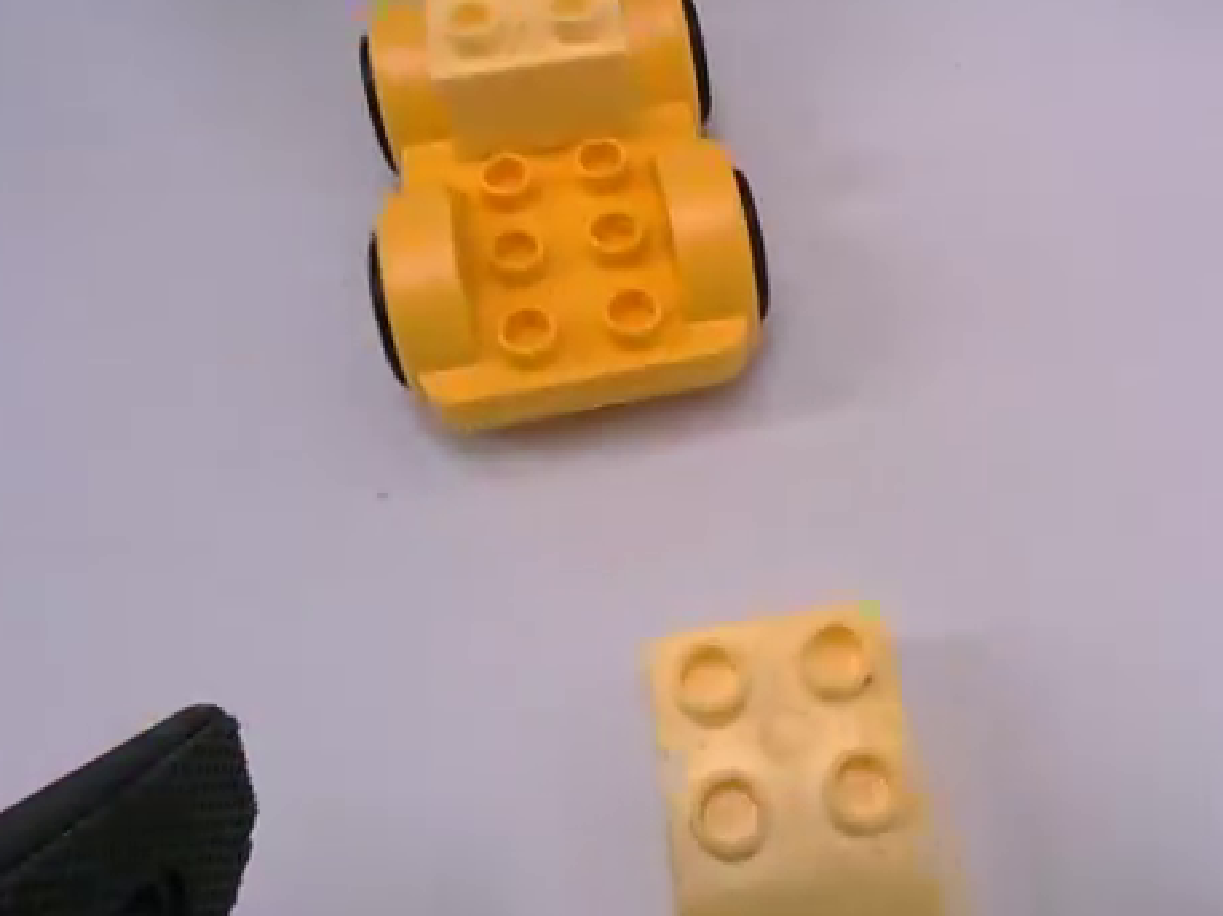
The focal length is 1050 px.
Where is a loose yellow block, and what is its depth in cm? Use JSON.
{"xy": [812, 901], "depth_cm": 11.4}
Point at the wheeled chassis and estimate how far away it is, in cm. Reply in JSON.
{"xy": [576, 295], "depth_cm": 16.4}
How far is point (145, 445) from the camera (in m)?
0.17
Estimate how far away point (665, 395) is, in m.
0.17
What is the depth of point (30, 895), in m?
0.07
